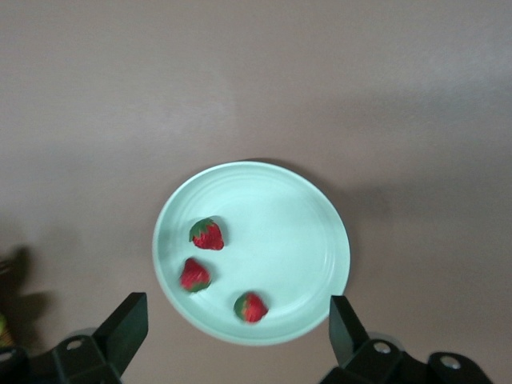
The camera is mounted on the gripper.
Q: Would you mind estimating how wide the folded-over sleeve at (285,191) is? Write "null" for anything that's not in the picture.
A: null
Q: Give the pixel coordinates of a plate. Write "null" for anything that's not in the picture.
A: (320,240)
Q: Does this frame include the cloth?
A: No.
